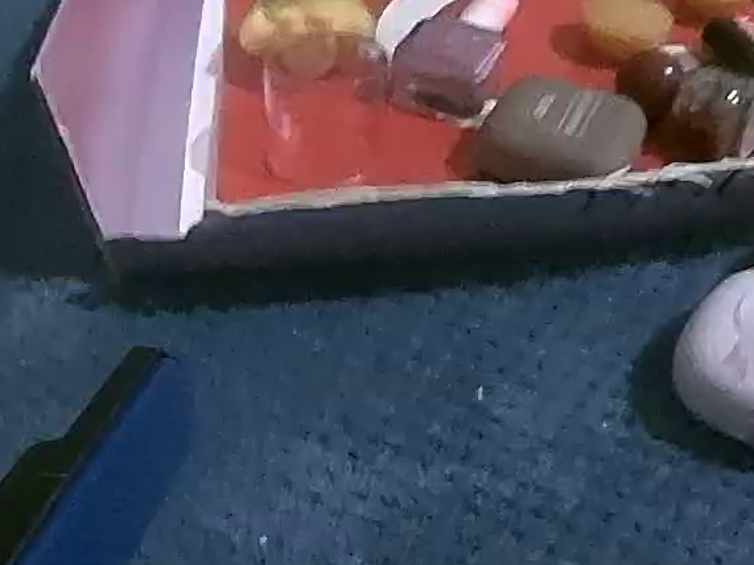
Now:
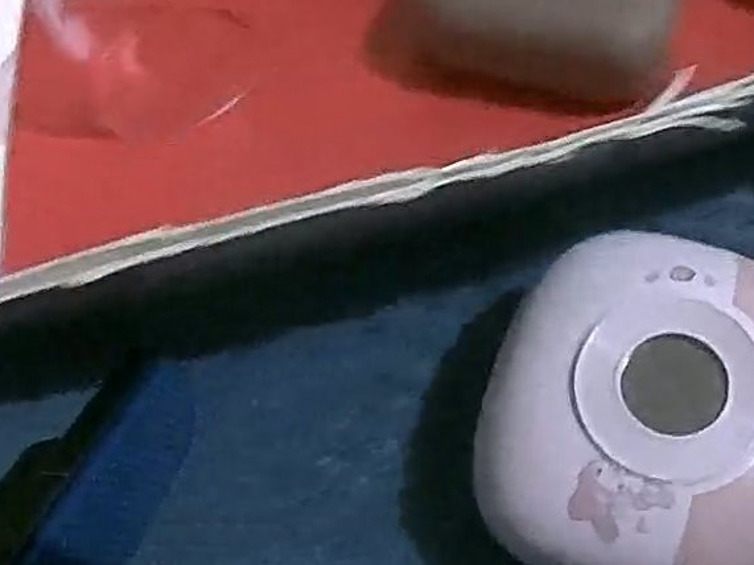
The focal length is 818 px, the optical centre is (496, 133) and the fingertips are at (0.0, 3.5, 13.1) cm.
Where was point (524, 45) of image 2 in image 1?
[543, 161]
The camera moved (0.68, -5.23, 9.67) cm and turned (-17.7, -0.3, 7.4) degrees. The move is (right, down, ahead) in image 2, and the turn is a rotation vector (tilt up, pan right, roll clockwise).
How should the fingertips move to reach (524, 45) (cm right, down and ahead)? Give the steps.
In image 1: (543, 161)
Lens distortion: small
Corrected for the turn = (543, 161) rotated by (17.7, 0.3, -7.4) degrees = (536, -104)
Disparity in y = -104 - 45 = -149 px
Pixels from centre = -104 - 133 = -237 px
Depth = (focal length * move down - pixels from centre * move ahead) / disparity = (818 * (-5.23) - (-237) * 9.67) / (-149) = (-4278.14 - (-2291.79)) / (-149) = -1986.35 / (-149) = 13.3 cm
Right of the camera = (x - centre x) * depth / focal length = (524 - 496) * 13.3 / 818 = 0.5 cm
Down from the camera = (y - centre y) * depth / focal length = (45 - 133) * 13.3 / 818 = -1.4 cm
Offset = (right, down, depth) - fingertips = (0.5, -1.4, 13.3) - (0.0, 3.5, 13.1) = (0.5, -4.9, 0.2) cm
Would the fingertips close on that exact spot? no
